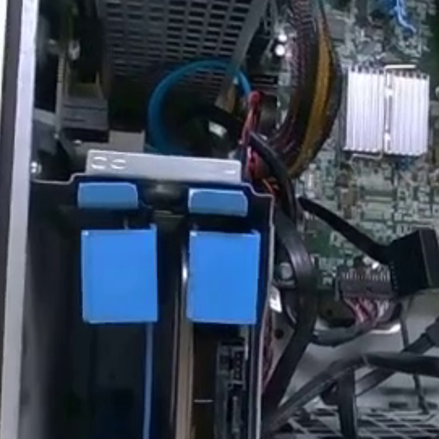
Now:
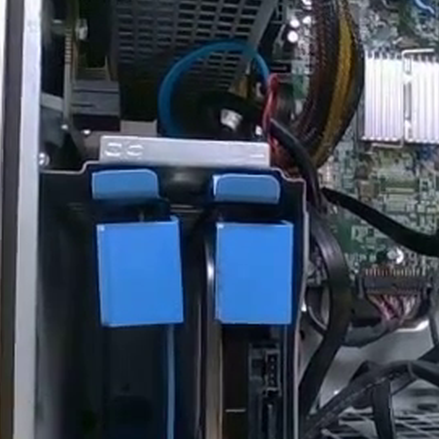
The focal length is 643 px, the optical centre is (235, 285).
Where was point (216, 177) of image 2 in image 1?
[191, 190]
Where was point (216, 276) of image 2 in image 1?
[189, 278]
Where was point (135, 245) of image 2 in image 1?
[116, 250]
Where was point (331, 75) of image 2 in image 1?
[309, 92]
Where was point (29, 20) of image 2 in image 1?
[25, 45]
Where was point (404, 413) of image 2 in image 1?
[372, 411]
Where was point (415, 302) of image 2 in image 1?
[389, 305]
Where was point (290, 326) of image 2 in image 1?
[256, 326]
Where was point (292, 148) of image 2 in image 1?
[270, 160]
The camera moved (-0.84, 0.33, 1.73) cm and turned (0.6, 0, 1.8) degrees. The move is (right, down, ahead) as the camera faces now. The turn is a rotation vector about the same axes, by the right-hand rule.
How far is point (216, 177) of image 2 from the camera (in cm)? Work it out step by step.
Match in image 1: (191, 190)
Lens distortion: small
Without the rotation = (191, 190) rotated by (-0.6, 0, -1.8) degrees = (188, 198)
Shift in x = 188 − 216 = -28 px
Pixels from centre = 188 − 235 = -47 px
Depth = (focal length × move right − pixels from centre × move ahead) ÷ shift = (643 × (-0.84) − (-47) × 1.73) ÷ (-28) = (-540.12 − (-81.31)) ÷ (-28) = -458.81 ÷ (-28) = 16.4 cm
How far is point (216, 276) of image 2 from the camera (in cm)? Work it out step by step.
Match in image 1: (189, 278)
Lens distortion: small
Without the rotation = (189, 278) rotated by (-0.6, 0, -1.8) degrees = (189, 286)
Shift in x = 189 − 216 = -27 px
Pixels from centre = 189 − 235 = -46 px
Depth = (focal length × move right − pixels from centre × move ahead) ÷ shift = (643 × (-0.84) − (-46) × 1.73) ÷ (-27) = (-540.12 − (-79.58)) ÷ (-27) = -460.54 ÷ (-27) = 17.1 cm
